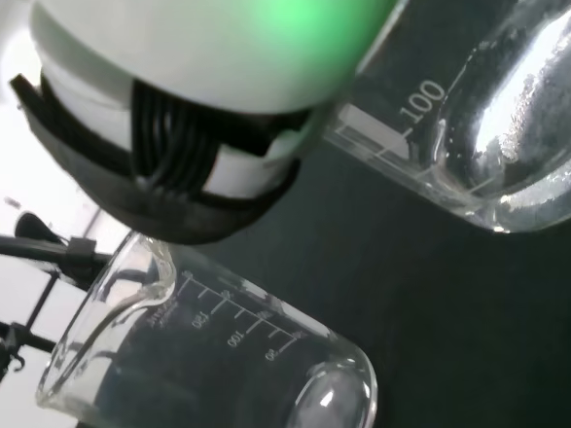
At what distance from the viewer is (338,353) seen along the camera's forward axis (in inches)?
8.54

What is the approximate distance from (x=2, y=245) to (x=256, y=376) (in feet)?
1.785

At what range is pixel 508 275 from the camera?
0.184 m

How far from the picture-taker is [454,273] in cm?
20.6

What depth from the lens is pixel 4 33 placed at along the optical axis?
4927mm

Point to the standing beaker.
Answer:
(209, 368)

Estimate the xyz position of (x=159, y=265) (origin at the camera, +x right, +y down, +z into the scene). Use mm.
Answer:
(-36, 15, 171)

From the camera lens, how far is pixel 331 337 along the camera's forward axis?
0.214 m

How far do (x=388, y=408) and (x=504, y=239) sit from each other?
6.7cm

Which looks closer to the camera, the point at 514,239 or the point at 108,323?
the point at 108,323

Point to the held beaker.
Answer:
(496, 115)

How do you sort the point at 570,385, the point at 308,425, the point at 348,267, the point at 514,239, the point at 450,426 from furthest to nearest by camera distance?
the point at 348,267 → the point at 308,425 → the point at 514,239 → the point at 450,426 → the point at 570,385

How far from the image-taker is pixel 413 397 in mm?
189

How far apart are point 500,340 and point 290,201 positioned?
0.745 feet

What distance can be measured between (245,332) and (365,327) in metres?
0.063

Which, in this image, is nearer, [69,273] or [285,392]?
[285,392]

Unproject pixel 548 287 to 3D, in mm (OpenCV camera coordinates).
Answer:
(74, 21, 169)

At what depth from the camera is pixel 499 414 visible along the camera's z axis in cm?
15.8

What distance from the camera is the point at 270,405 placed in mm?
203
